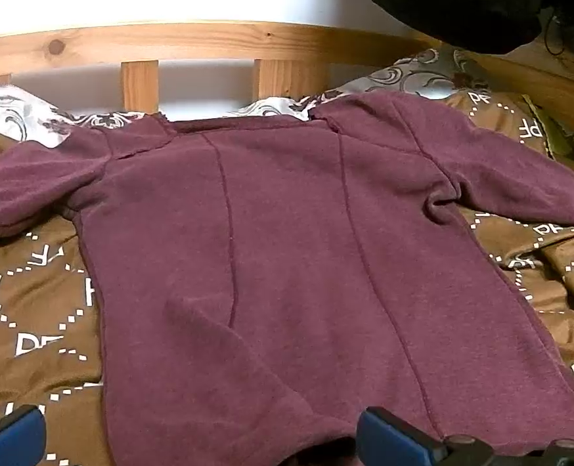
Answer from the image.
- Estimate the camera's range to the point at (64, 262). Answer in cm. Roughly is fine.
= 35
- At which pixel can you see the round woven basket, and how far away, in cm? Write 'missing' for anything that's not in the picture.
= missing
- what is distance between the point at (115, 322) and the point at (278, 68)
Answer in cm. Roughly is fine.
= 48
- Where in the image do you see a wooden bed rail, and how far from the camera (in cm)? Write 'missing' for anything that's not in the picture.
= (132, 54), 56 cm
